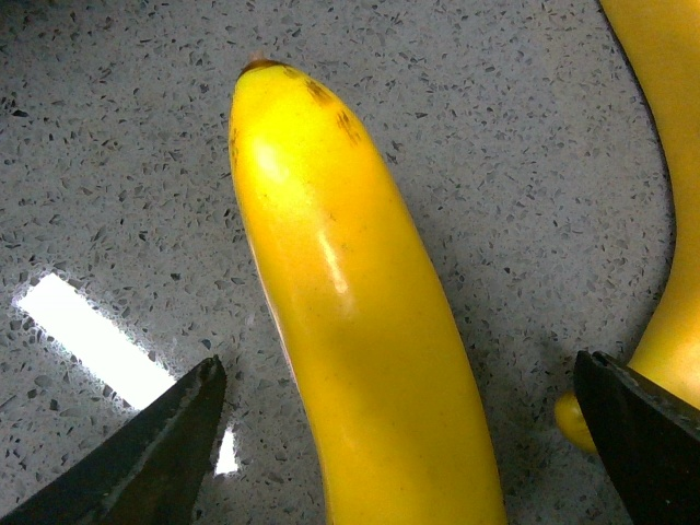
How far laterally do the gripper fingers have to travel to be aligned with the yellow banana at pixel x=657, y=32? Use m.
0.087 metres right
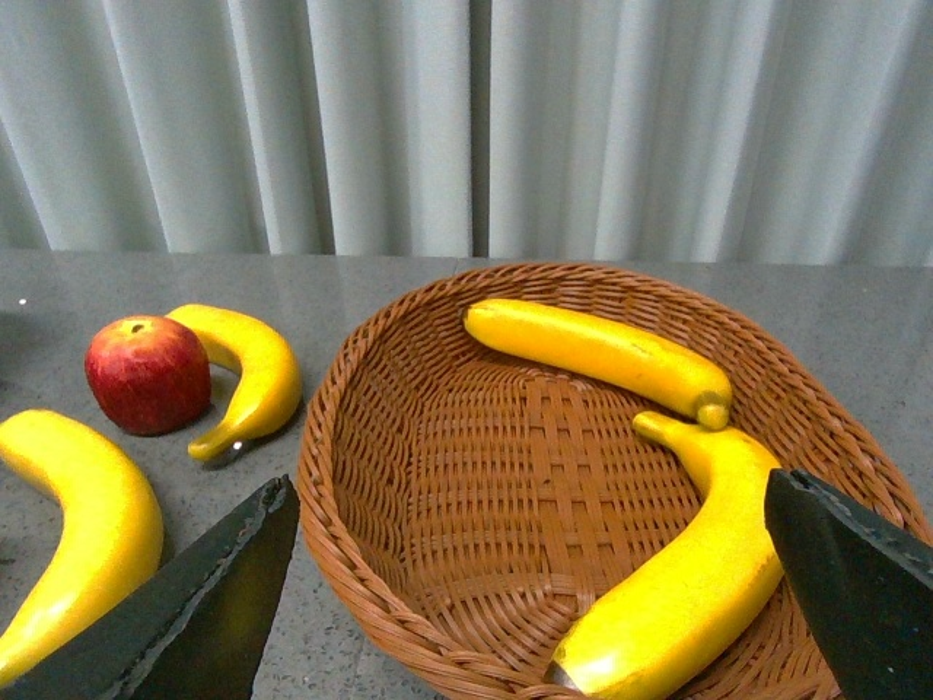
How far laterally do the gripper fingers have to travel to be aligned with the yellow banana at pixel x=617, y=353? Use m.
0.085 metres right
